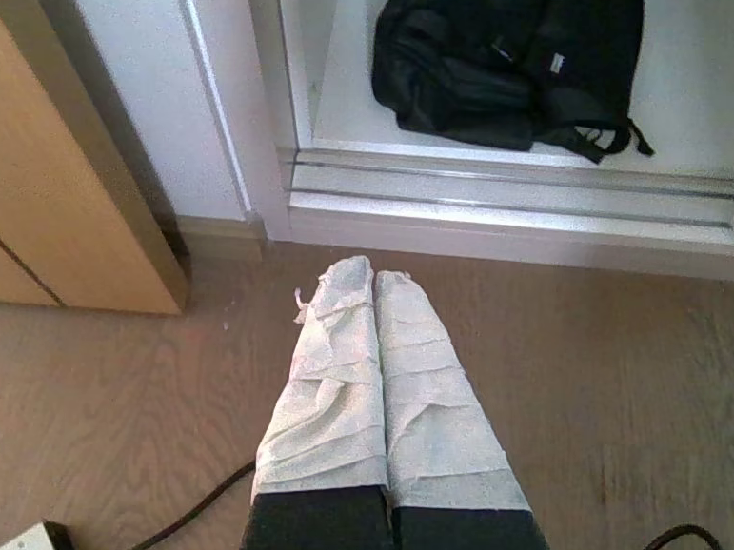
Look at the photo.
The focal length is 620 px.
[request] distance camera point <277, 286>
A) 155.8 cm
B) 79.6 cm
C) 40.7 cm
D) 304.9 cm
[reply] B
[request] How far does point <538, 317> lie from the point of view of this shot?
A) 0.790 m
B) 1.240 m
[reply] A
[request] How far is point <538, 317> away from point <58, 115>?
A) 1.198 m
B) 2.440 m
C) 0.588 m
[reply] C
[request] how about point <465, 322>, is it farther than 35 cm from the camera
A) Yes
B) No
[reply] A
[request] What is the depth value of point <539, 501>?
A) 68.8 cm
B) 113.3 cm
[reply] A
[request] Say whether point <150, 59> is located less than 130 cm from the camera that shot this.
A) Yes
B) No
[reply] A
